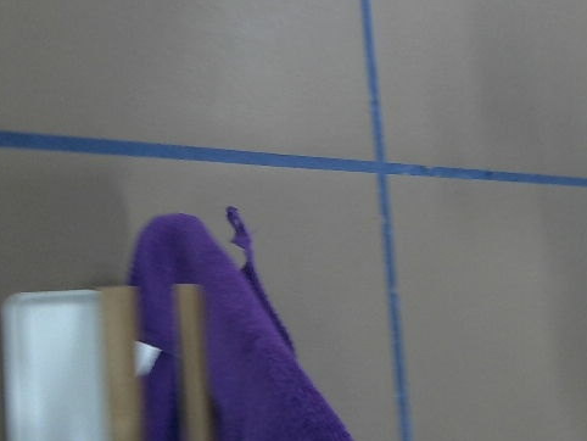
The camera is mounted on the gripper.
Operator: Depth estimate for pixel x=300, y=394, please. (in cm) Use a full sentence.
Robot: The estimated depth of pixel x=300, y=394 from the camera is 18.1 centimetres.
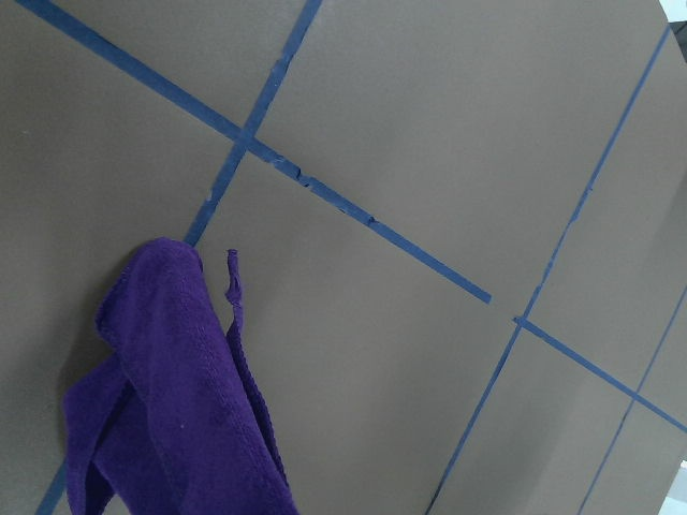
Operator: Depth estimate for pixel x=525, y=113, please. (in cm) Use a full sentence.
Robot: The estimated depth of pixel x=525, y=113 from the camera is 49.3 centimetres.
